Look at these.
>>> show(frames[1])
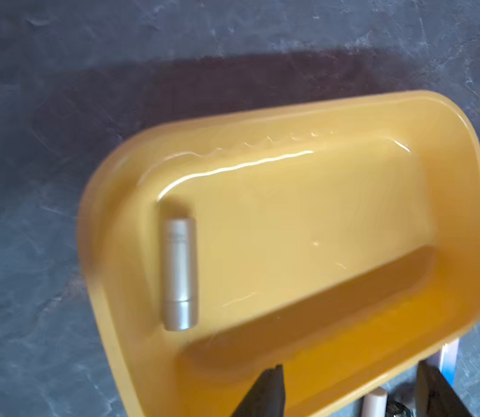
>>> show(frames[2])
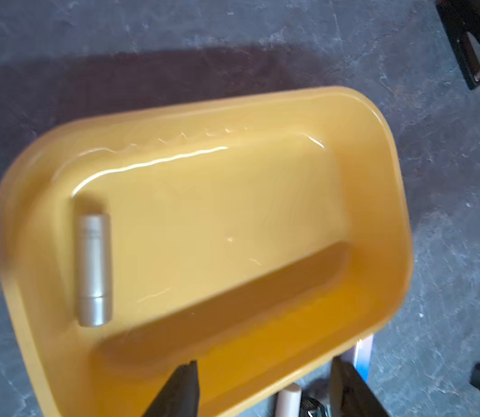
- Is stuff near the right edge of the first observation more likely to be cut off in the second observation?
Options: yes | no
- no
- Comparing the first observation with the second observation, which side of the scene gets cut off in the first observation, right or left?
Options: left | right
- right
